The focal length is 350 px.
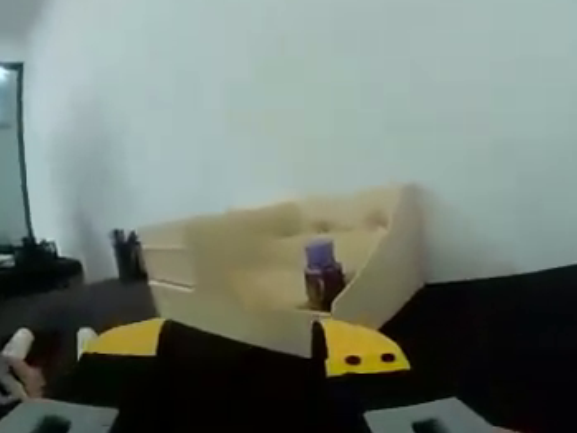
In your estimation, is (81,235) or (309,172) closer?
(309,172)

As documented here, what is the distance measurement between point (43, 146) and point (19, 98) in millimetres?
921

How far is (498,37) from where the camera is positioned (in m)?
0.342

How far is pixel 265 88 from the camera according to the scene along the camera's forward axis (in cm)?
58.8

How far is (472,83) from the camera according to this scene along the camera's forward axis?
38.1 cm

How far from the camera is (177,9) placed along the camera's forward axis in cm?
70.5

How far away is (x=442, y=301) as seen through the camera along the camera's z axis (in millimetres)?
384

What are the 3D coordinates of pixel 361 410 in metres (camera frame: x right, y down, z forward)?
(0.018, 0.045, 0.071)

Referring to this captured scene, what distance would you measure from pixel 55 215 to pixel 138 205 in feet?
3.449

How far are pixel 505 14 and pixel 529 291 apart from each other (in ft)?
1.095

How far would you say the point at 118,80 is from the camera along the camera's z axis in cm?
93.3

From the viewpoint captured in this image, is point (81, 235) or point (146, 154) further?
point (81, 235)

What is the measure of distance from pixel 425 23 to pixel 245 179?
419 millimetres

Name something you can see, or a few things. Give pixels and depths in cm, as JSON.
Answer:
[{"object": "purple bottle", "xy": [321, 270], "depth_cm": 33.2}, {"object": "drawer", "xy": [276, 245], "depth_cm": 50.0}]

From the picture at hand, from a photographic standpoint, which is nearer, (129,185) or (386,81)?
(386,81)

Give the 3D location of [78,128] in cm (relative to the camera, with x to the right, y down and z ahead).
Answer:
(-85.0, -33.8, 120.4)

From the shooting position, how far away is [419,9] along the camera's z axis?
1.299ft

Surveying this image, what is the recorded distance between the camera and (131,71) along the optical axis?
0.874 m
